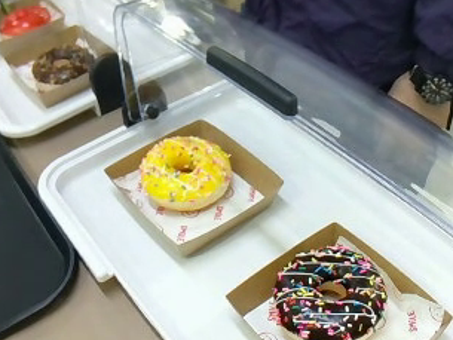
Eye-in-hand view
<question>After releasing the yellow donut at column 184, row 172, which way in the camera image should the wrist move to get to the chocolate donut at column 328, row 293, left or right?</question>
<answer>right</answer>
<question>Would it be wrong to deny that the chocolate donut at column 328, row 293 is to the right of the yellow donut at column 184, row 172, from the camera's perspective?</question>
<answer>yes</answer>
<question>In standard image coordinates, where y grows downward, which of the chocolate donut at column 328, row 293 or the yellow donut at column 184, row 172 has the larger y value?</question>
<answer>the chocolate donut</answer>
